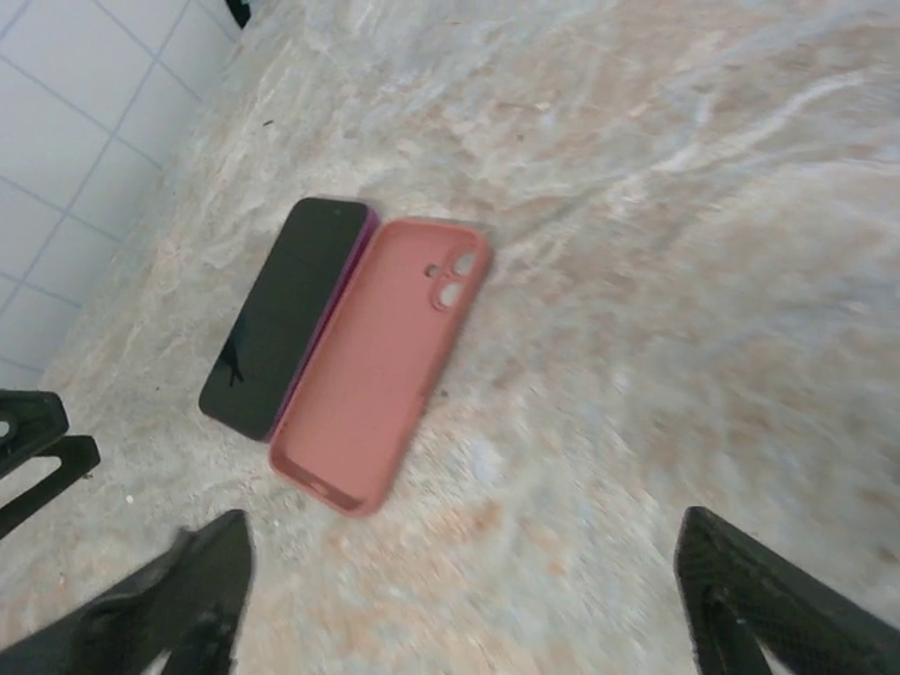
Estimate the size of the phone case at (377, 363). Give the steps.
True size ≈ 15.2 cm
Edges: (314, 496), (445, 223)
Size in pixels = √((445 - 314)² + (496 - 223)²) = 303 px
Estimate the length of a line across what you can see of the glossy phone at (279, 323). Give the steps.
True size ≈ 14.5 cm
Edges: (229, 424), (341, 201)
Size in pixels = √((341 - 229)² + (424 - 201)²) = 250 px
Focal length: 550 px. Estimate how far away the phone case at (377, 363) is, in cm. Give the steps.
Distance = focal length · true size / size in pixels = 550 · 15.2 / 303 = 27.6 cm
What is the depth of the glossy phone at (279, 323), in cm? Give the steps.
Distance = focal length · true size / size in pixels = 550 · 14.5 / 250 = 31.9 cm
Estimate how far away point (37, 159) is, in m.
0.46
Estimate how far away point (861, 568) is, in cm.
16.7
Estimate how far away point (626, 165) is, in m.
0.26
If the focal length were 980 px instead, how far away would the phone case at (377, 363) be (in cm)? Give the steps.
Distance = focal length · true size / size in pixels = 980 · 15.2 / 303 = 49.2 cm
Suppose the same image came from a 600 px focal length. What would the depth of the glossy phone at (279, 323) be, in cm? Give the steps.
Distance = focal length · true size / size in pixels = 600 · 14.5 / 250 = 34.8 cm
